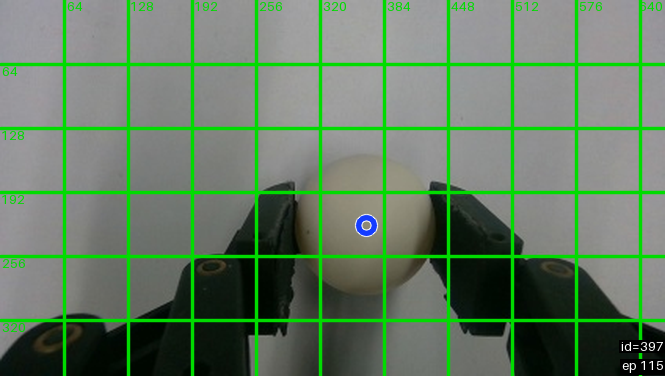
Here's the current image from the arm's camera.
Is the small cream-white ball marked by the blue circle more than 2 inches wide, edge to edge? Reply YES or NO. NO.
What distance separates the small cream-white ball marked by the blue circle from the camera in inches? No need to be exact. 3 inches.
